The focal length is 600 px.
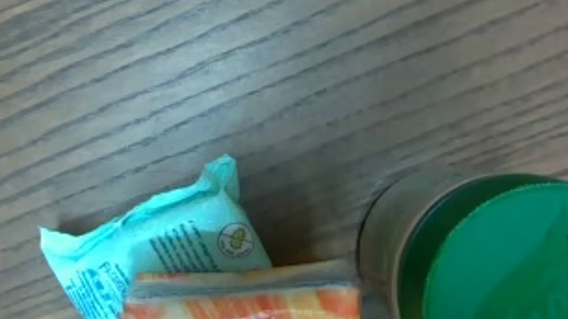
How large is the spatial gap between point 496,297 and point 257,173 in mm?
104

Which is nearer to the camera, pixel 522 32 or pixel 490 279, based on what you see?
pixel 490 279

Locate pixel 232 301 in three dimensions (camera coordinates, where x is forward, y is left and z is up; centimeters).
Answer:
(18.6, 1.6, -4.4)

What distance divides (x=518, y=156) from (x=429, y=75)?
0.047 m

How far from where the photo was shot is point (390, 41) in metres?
0.241

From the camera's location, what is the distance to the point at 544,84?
0.246 metres

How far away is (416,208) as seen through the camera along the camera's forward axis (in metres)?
0.188

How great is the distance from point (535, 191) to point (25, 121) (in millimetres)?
182

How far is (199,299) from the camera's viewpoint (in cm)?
18.6

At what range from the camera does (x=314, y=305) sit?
7.41 inches

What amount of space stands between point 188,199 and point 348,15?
0.096 meters

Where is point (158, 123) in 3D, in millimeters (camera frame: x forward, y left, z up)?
(235, 50, 14)

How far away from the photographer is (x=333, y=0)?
0.239 metres

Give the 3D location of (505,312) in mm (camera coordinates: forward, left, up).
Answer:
(163, -56, -39)

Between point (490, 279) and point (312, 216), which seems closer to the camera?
point (490, 279)

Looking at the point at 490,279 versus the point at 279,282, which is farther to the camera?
the point at 279,282

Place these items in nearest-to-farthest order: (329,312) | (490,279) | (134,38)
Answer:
(490,279)
(329,312)
(134,38)

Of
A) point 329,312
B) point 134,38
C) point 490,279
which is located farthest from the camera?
point 134,38

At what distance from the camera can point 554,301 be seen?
16.4 centimetres

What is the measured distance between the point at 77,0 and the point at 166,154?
7.1 centimetres

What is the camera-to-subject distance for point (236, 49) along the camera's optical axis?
0.776ft

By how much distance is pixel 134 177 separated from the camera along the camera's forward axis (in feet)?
0.771

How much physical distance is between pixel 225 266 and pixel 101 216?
6.0 cm
